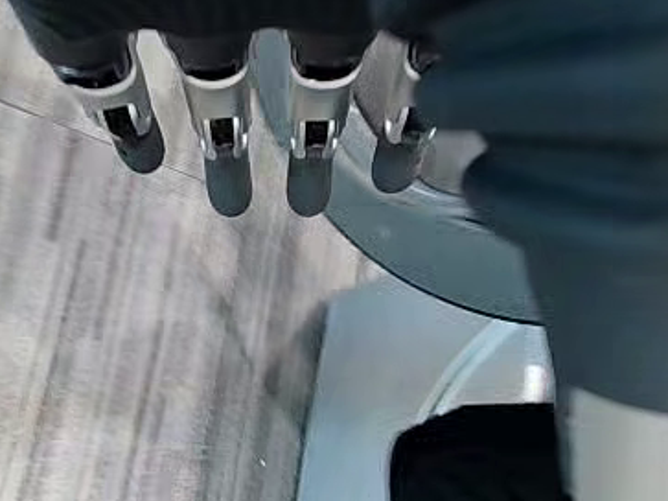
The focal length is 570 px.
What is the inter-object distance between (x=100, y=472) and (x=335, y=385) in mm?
268

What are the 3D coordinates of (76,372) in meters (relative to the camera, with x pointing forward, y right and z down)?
(0.548, -0.258, 0.122)

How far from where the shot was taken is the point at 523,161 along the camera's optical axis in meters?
0.065

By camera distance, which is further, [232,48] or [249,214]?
[249,214]

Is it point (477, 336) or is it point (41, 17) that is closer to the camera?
point (41, 17)

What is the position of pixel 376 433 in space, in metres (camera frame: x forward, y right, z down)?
(0.564, 0.042, 0.182)

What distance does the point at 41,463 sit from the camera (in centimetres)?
51.1

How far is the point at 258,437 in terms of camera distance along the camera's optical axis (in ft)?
2.101

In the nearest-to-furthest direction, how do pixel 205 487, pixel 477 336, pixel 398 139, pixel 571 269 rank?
pixel 571 269
pixel 398 139
pixel 477 336
pixel 205 487

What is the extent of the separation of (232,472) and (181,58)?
1.876 ft

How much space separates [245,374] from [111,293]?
0.578 ft

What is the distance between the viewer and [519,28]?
2.23 inches

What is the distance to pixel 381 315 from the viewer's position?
2.050 feet

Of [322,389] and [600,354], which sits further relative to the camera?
[322,389]

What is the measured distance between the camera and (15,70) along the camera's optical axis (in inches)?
23.15

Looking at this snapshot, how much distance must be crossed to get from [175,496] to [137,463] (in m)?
0.056

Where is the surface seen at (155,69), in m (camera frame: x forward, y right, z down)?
(0.677, -0.205, -0.204)

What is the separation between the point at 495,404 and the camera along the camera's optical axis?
0.486m

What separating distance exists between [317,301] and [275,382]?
4.70 inches

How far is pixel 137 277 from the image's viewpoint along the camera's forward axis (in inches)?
23.84

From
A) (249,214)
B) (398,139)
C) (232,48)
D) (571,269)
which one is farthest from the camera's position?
(249,214)

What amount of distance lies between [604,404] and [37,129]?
62.9 centimetres

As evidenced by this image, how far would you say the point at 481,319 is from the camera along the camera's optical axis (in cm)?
52.0
